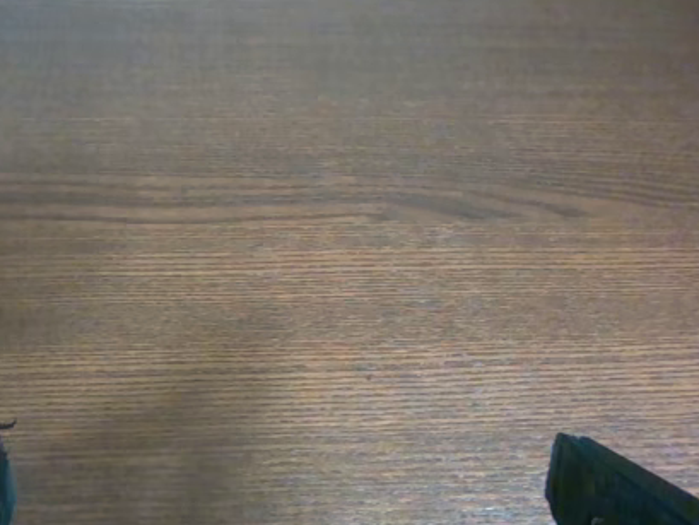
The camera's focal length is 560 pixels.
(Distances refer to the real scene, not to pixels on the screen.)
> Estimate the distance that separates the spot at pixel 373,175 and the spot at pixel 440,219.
0.039 metres
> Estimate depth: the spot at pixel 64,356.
0.197 metres
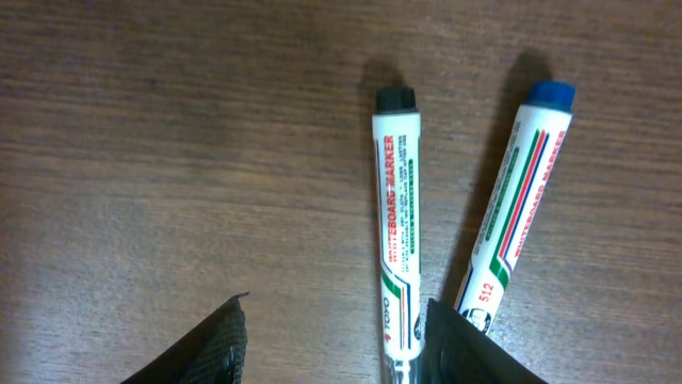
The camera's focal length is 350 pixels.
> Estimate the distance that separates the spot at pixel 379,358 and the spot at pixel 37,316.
0.153 metres
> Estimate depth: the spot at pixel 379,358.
0.151 metres
